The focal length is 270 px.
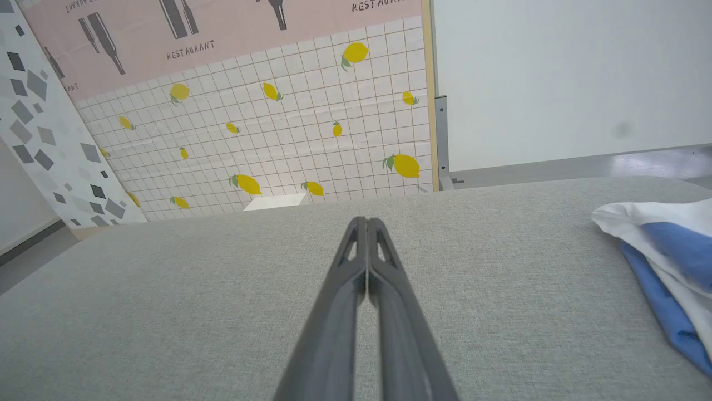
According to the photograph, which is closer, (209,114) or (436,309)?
(436,309)

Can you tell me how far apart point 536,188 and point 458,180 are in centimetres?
75.1

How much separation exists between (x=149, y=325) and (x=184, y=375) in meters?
0.088

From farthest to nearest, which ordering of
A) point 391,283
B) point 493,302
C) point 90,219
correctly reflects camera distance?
1. point 90,219
2. point 493,302
3. point 391,283

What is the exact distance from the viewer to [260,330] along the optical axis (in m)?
0.236

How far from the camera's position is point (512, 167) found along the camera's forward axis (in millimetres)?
1042

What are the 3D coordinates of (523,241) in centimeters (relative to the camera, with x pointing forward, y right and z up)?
(27.3, 16.6, -4.2)

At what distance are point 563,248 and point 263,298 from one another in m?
0.290

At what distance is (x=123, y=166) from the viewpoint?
1092 millimetres

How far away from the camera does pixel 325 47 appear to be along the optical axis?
770 millimetres

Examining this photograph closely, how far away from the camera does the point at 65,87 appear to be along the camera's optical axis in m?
0.941

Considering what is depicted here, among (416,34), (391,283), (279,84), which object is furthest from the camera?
(279,84)

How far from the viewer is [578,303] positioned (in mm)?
202

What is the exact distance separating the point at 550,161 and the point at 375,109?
69.3 centimetres

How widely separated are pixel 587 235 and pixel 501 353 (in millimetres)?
168

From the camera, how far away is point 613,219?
24.2cm

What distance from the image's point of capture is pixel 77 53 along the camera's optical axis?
86.8cm

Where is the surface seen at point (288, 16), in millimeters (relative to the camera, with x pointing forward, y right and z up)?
(746, -188, 503)

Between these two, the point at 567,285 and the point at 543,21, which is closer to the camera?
the point at 567,285

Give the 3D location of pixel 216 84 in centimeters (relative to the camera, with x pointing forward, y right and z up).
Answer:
(86.7, -44.7, 36.7)

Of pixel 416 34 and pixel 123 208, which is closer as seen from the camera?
pixel 416 34

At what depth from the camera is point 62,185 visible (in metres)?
1.204

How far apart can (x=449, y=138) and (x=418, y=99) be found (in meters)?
0.285
